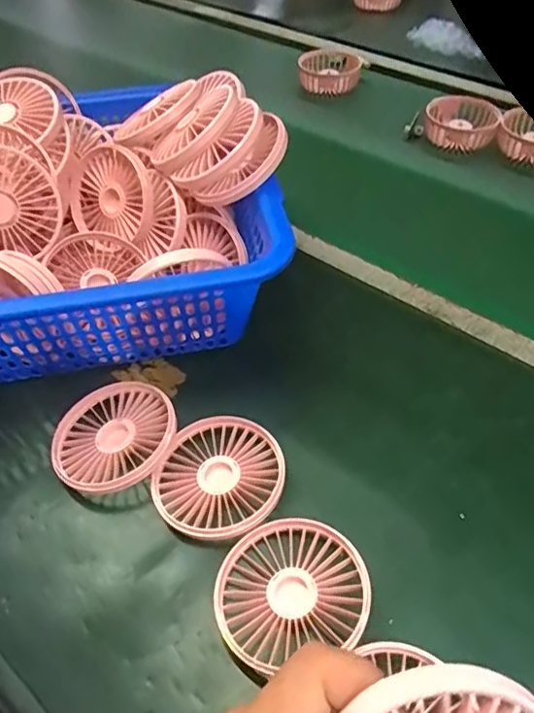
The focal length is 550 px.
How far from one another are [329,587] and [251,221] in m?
0.27

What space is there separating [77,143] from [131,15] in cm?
80.7

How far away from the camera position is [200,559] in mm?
352

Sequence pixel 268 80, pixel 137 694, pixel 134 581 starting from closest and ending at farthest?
pixel 137 694, pixel 134 581, pixel 268 80

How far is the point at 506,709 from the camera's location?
18.5 cm

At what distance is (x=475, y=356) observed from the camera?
0.45 metres

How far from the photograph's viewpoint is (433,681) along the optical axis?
184mm

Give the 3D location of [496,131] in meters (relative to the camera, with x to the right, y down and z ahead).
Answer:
(0.279, -0.274, 0.670)

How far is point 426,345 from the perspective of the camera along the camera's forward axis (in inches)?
17.80

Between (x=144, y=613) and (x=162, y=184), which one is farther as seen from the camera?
(x=162, y=184)

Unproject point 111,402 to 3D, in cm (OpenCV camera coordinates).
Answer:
(-11.9, 3.5, 42.1)

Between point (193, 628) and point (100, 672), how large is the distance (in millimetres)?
55

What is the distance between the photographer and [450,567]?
342mm

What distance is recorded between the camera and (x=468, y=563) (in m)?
0.34

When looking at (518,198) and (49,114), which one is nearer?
(49,114)

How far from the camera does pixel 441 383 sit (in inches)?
16.90

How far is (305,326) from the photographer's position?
18.26 inches

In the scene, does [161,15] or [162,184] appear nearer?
[162,184]

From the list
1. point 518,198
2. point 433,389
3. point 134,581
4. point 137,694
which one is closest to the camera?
point 137,694

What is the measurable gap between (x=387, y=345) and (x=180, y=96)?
0.928 feet

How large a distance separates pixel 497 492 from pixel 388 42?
2.810 feet

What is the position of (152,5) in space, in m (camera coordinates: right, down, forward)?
(-0.220, -0.676, 1.059)
